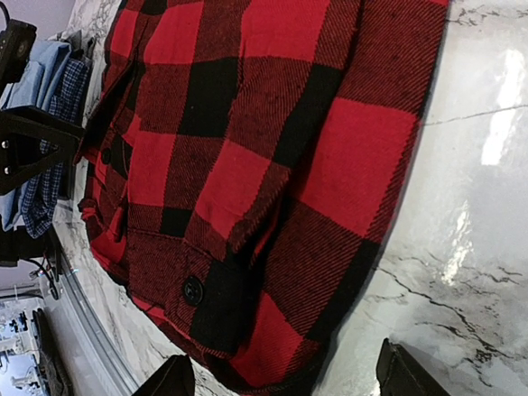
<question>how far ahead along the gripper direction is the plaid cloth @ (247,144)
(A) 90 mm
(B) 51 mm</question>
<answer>B</answer>
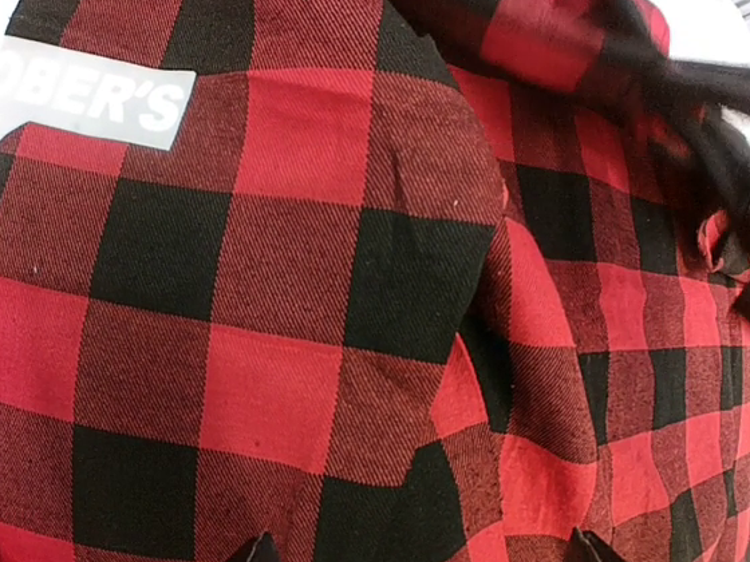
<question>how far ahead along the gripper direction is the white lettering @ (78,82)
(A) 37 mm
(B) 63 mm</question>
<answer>B</answer>
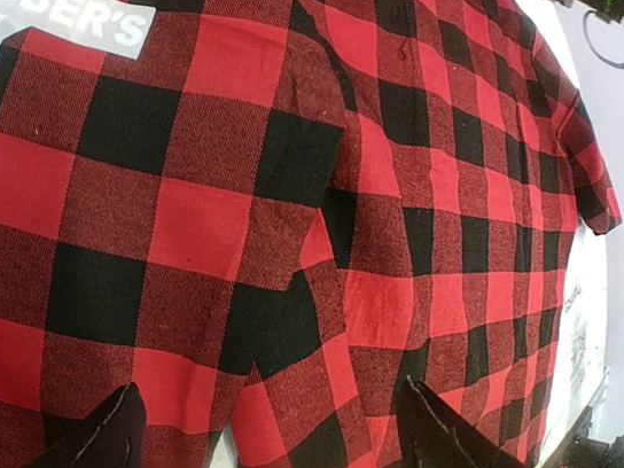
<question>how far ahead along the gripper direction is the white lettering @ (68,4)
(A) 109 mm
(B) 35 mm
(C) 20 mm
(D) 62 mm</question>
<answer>A</answer>
